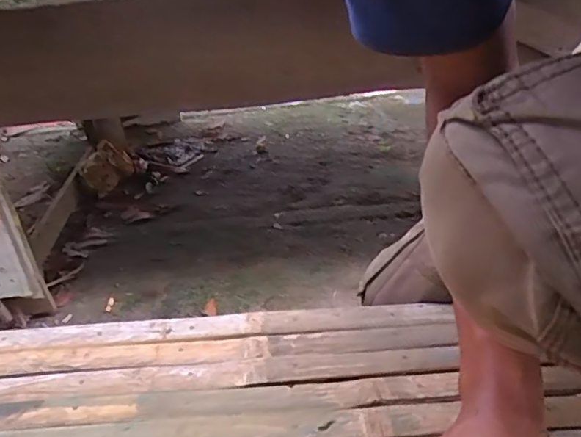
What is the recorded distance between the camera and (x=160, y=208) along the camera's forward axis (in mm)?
1551

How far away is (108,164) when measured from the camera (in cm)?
169.0

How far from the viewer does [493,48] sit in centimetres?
38.0

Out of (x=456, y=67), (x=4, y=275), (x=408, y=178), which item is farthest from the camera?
(x=408, y=178)

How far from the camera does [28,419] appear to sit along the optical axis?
0.448 m

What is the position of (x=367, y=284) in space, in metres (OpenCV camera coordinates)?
(0.091, 0.079, 0.627)

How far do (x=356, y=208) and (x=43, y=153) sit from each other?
1.319 metres

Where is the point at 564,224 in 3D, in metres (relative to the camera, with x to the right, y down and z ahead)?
(0.094, 0.002, 0.185)

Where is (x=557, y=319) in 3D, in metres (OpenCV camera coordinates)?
(0.098, 0.037, 0.199)

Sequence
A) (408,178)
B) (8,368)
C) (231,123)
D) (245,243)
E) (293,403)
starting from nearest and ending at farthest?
(293,403) < (8,368) < (245,243) < (408,178) < (231,123)

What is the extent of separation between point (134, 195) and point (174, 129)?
547mm

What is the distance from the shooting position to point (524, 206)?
19.4 cm

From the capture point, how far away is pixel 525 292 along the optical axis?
20.3 cm

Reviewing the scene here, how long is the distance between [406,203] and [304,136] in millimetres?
634

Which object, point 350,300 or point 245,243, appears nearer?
point 350,300

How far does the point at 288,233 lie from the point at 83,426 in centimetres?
103.5

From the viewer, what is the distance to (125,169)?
1.752 metres

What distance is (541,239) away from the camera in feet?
0.624

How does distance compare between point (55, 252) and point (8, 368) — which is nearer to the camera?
point (8, 368)

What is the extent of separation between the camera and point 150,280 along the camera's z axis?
4.183 feet

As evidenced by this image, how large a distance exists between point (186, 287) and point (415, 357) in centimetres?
83.5

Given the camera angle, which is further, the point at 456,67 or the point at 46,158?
the point at 46,158

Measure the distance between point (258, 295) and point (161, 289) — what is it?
9.49 inches
